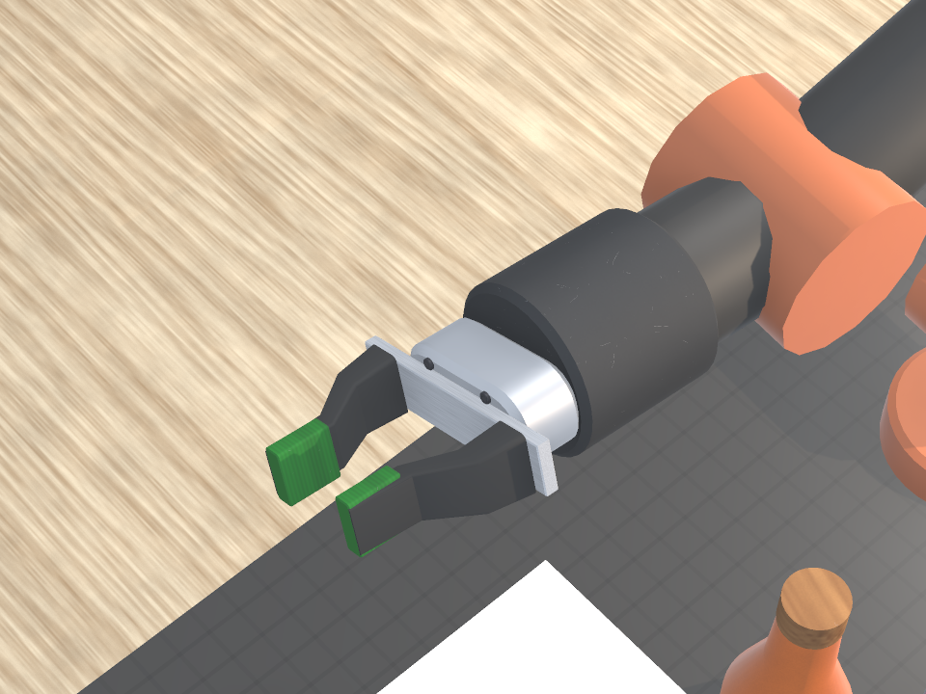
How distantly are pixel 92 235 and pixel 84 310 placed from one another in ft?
0.308

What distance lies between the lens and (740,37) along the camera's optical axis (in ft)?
7.661

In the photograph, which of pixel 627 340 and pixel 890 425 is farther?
pixel 890 425

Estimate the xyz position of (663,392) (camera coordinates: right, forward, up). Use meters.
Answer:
(0.076, 0.817, -0.017)

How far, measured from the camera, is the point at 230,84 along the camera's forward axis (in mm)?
2288

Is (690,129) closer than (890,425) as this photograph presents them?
Yes

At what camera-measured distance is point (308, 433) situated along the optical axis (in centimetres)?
78.4

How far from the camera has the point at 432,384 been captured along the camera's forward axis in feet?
2.620

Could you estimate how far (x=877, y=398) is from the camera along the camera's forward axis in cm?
124.8

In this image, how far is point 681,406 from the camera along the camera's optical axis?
1244 millimetres

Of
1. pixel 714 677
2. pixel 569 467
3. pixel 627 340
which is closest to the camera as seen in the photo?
pixel 627 340

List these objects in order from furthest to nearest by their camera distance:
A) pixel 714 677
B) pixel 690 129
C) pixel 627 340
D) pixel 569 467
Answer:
pixel 569 467 → pixel 714 677 → pixel 690 129 → pixel 627 340

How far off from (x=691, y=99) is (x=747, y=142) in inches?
57.14

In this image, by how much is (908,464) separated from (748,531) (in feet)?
0.313

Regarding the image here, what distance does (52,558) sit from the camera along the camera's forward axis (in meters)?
1.950

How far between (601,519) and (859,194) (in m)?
0.406

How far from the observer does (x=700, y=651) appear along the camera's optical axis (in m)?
1.152

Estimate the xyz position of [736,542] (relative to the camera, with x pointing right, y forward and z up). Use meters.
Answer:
(0.151, 1.191, -0.108)

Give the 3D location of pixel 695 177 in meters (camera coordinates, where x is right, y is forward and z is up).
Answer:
(0.092, 0.854, 0.067)

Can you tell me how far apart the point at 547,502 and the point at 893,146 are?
41.3 cm

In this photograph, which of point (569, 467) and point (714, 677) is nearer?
point (714, 677)

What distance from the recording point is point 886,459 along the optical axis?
1218mm

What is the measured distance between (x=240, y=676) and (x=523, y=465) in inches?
16.64
